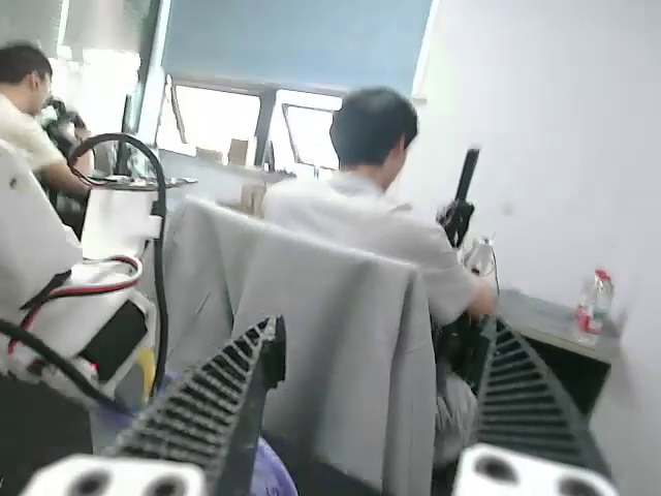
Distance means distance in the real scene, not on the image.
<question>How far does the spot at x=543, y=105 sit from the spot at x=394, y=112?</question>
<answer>3.9 ft.</answer>
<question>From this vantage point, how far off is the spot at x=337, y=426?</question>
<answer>2.2 ft.</answer>
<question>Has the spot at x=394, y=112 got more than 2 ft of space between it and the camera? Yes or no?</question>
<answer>Yes.</answer>
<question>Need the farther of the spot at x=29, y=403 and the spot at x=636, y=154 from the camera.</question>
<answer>The spot at x=636, y=154.</answer>
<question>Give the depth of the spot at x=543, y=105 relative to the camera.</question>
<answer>5.9 ft.</answer>
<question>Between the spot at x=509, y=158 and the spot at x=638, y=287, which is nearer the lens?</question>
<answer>The spot at x=638, y=287.</answer>
